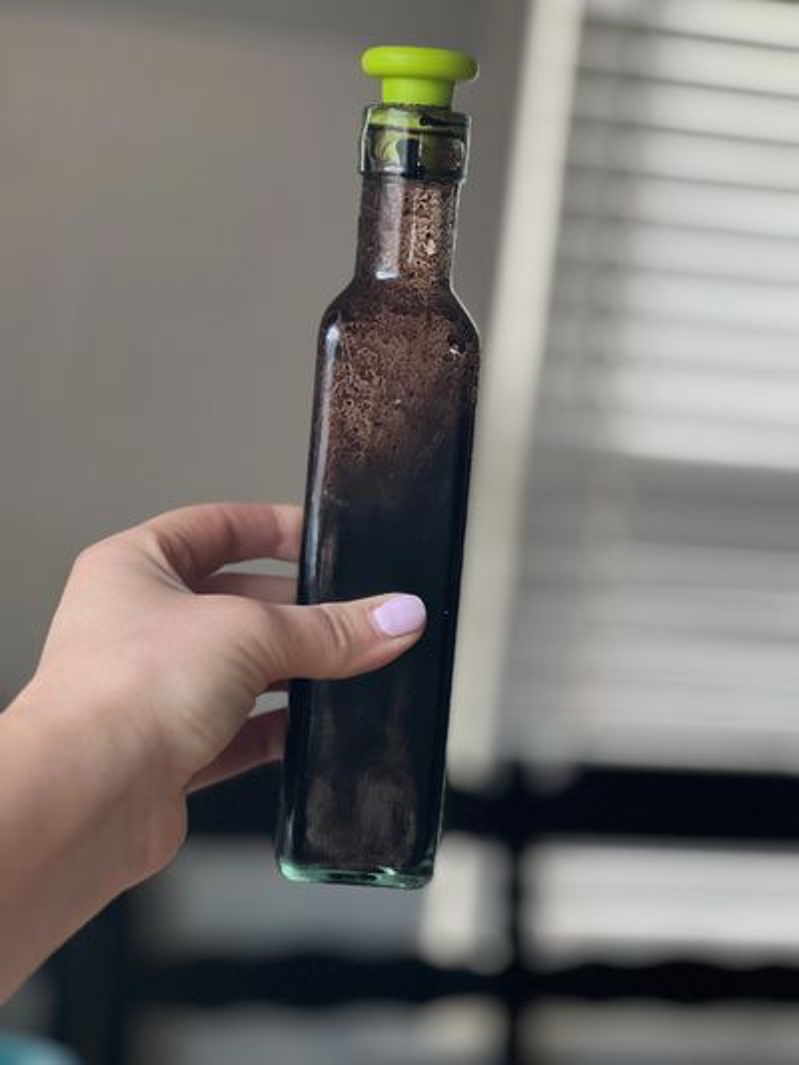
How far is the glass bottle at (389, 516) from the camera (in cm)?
74.3
